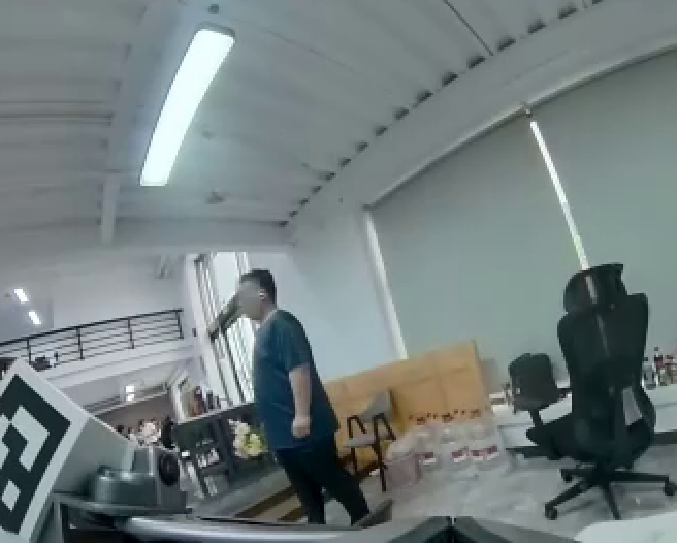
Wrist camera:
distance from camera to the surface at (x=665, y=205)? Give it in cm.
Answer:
127.3 cm from the camera.
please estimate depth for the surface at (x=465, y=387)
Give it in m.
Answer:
Looks like 2.057 m.
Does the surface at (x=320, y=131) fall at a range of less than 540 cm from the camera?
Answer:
yes
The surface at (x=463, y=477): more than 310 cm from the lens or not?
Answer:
no
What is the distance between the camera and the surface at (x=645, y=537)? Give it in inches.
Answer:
I'd say 9.4 in.
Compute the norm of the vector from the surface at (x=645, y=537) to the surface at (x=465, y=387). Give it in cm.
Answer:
They're about 189.1 cm apart.
